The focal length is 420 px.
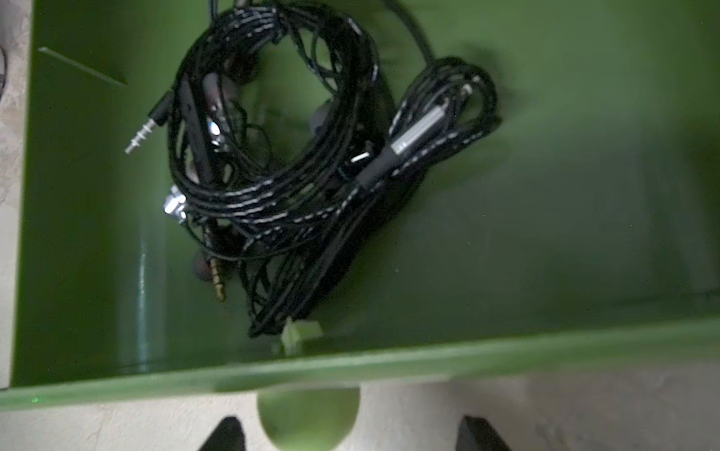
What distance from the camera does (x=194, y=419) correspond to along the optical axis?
0.164m

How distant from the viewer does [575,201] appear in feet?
0.365

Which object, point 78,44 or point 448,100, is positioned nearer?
point 448,100

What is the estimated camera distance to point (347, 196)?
0.120 meters

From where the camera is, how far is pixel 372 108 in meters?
0.127

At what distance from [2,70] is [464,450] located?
1.121 ft

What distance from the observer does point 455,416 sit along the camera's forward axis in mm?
124

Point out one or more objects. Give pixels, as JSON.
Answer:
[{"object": "black wired earphones", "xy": [310, 143]}]

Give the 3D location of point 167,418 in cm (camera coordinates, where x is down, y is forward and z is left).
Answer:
(7.1, 16.9, 7.6)

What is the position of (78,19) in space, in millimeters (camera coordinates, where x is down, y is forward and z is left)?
(-78, 165, 114)

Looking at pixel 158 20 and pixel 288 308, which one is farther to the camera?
pixel 158 20

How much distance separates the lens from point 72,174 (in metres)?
0.154

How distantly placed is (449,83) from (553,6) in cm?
3.8

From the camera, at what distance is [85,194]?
15.7cm

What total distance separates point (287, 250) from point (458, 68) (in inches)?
2.77

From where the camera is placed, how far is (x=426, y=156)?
114 mm

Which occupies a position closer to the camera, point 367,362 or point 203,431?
point 367,362

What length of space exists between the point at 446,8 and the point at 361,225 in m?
0.070
